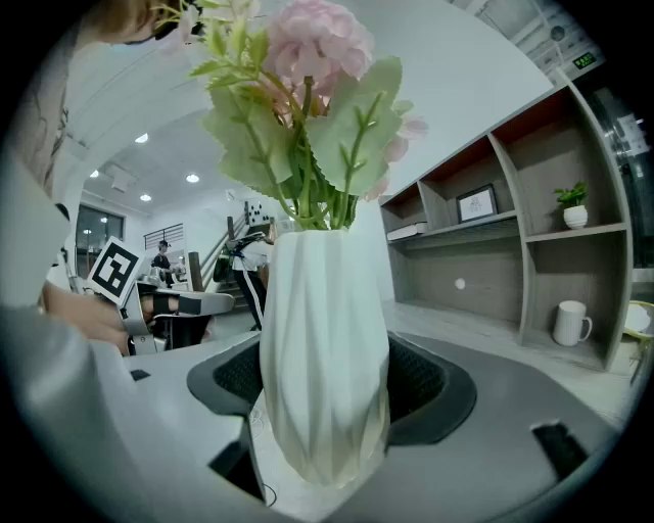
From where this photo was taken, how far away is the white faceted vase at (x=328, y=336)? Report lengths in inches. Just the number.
2.4
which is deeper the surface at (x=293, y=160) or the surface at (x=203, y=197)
surface at (x=203, y=197)
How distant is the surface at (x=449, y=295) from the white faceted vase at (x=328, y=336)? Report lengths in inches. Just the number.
30.6
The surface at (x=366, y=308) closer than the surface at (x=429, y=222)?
yep
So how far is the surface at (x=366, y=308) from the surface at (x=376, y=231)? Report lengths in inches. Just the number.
47.1
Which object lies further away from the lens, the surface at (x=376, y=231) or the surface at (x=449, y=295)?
surface at (x=376, y=231)
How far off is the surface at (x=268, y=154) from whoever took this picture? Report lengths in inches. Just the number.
2.5
